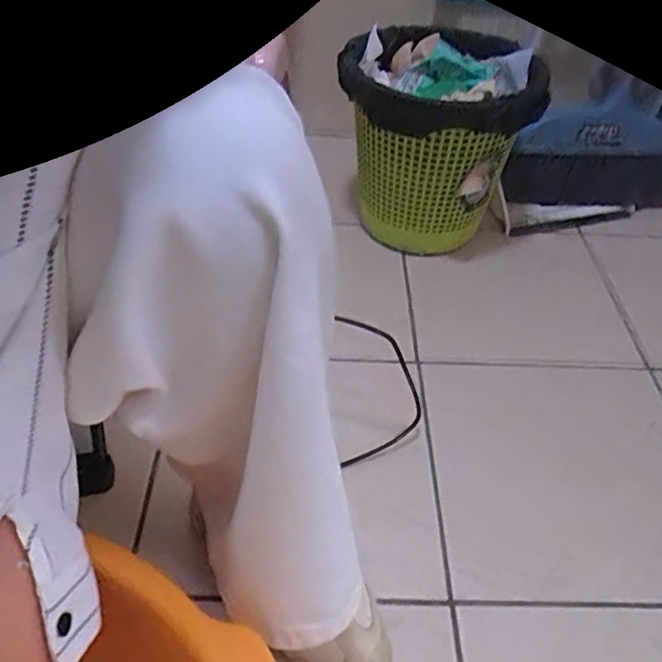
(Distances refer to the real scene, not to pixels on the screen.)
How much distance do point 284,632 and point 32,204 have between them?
0.27m

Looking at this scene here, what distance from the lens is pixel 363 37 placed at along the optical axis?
92.3 cm

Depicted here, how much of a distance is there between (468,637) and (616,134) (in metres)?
0.96

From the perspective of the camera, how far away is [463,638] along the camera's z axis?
1.785 feet

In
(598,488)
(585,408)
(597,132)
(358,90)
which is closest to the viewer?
(598,488)

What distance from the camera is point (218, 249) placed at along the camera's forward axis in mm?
233

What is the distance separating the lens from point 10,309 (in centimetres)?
24.7

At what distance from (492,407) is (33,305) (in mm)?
598

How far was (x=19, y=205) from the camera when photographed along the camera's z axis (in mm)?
233

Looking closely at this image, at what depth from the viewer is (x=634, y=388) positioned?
2.537 feet

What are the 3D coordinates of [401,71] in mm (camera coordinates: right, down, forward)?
(109, -400, 940)

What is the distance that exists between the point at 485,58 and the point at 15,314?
959mm

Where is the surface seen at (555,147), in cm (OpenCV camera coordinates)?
(46.9, -38.4, 127.2)

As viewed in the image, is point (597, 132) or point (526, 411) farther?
point (597, 132)

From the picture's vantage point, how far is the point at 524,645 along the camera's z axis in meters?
0.55

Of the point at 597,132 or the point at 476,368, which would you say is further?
the point at 597,132

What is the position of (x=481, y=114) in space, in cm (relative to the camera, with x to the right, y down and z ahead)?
(19.8, -28.4, 79.8)

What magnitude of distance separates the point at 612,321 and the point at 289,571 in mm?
768

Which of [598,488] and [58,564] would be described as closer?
[58,564]

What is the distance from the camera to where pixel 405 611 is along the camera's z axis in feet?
1.84

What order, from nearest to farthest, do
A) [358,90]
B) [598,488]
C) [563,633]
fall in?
[563,633], [598,488], [358,90]

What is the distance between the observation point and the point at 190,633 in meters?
0.32

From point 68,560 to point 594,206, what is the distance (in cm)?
103.1
